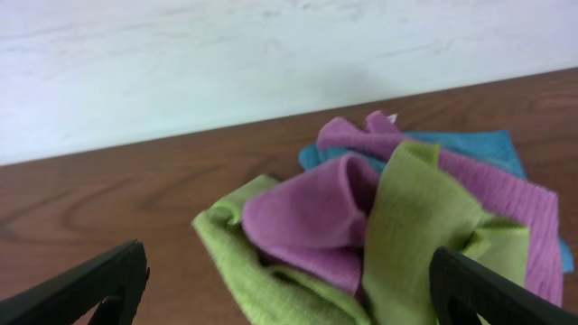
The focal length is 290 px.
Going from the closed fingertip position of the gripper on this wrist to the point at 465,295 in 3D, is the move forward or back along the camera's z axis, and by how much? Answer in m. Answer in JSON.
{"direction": "back", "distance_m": 0.019}

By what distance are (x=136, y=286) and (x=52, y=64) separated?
0.383m

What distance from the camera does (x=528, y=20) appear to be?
36.1cm

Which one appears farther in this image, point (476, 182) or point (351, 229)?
point (476, 182)

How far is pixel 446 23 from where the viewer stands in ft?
1.162

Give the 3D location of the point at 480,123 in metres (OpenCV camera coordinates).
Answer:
(0.243, -0.048, 0.365)

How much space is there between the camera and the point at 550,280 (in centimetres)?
23.2

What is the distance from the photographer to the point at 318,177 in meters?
0.209

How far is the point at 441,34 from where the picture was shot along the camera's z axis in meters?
0.364

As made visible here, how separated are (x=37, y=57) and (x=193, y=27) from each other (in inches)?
7.47

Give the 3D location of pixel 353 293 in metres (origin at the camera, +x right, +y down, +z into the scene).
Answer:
(0.052, 0.102, 0.224)

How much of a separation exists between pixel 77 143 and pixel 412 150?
45.7 cm

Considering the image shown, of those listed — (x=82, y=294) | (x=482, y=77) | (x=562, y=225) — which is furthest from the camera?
(x=482, y=77)

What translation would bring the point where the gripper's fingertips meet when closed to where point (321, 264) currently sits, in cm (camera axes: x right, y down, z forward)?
(2.6, 4.3, 12.4)

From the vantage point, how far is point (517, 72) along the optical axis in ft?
1.314

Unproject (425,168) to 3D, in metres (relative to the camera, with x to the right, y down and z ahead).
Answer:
(0.091, 0.005, 0.190)

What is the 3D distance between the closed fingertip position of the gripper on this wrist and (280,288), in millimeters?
137

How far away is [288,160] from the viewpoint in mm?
371

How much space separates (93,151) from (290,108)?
29.7cm

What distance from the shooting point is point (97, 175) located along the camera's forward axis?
1.320 feet

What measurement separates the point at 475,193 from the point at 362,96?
0.211 m

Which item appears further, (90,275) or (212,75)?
(212,75)

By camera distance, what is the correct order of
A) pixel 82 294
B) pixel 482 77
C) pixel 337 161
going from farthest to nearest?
pixel 482 77
pixel 337 161
pixel 82 294

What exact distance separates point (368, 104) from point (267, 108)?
5.55 inches

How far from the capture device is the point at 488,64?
0.396m

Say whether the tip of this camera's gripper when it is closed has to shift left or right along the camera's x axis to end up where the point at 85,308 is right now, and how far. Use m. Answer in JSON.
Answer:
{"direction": "left", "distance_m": 0.046}

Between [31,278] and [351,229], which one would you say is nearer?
[351,229]
